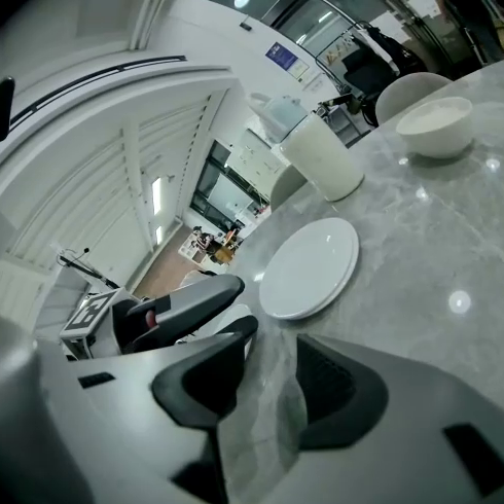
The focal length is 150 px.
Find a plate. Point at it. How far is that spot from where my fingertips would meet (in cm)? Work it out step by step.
Where the fingertips would meet: at (261, 331), depth ≈ 10.7 cm
Plate: at (312, 267), depth ≈ 18.9 cm
Ahead = object depth - fingertip depth = 18.9 - 10.7 = 8.2 cm
Right of the fingertips ≈ 5.8 cm
Down from the fingertips ≈ -4.2 cm
Distance = √(ahead² + right² + down²) = √(8.2² + 5.8² + (-4.2)²) = 10.9 cm
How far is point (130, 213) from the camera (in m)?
2.475
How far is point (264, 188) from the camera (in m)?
3.067
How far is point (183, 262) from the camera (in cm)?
445.2
